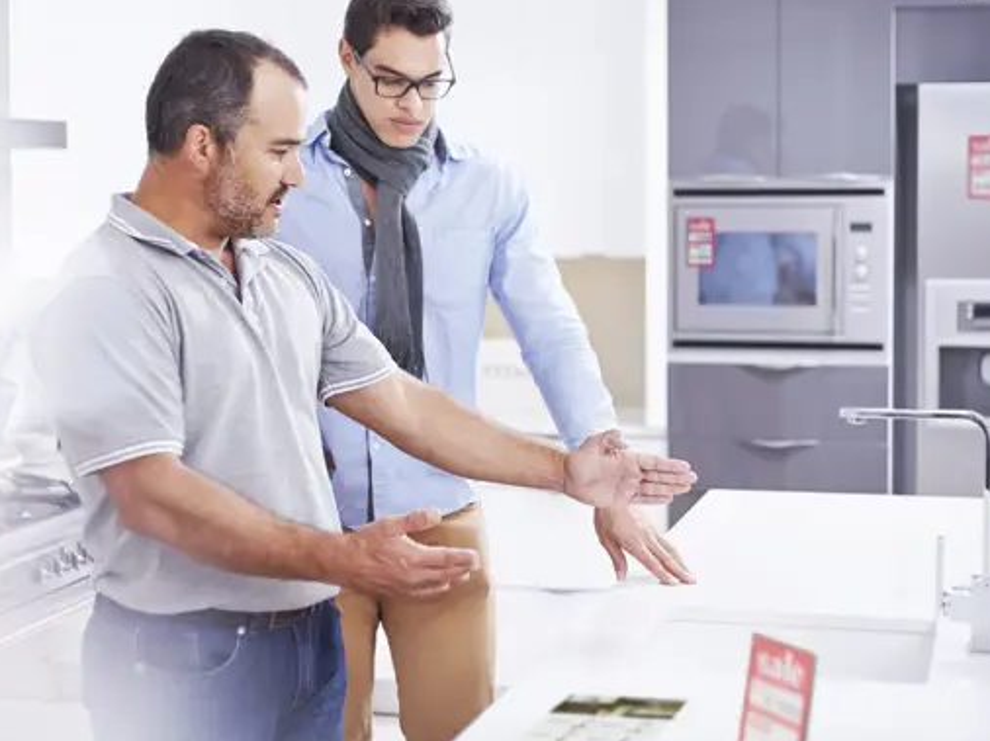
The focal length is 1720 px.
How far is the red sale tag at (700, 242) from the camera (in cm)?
447.3
